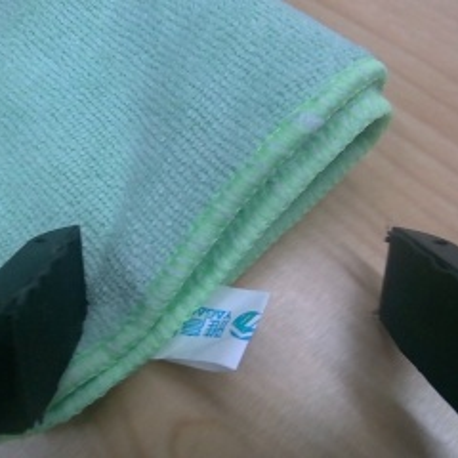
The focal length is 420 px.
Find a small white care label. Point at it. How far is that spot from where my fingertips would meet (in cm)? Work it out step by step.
Where the fingertips would meet: at (230, 252), depth ≈ 11.2 cm
Small white care label: at (208, 344), depth ≈ 9.1 cm
Forward = object depth − fingertip depth = 9.1 − 11.2 = -2.1 cm
Right of the fingertips ≈ -0.6 cm
Down from the fingertips ≈ 1.9 cm
Straight-line distance = √(forward² + right² + down²) = √((-2.1)² + (-0.6)² + 1.9²) = 2.9 cm
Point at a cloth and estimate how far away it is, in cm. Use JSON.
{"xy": [157, 121], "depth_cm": 9.1}
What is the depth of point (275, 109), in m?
0.082
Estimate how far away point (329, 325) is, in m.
0.104
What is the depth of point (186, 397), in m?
0.098
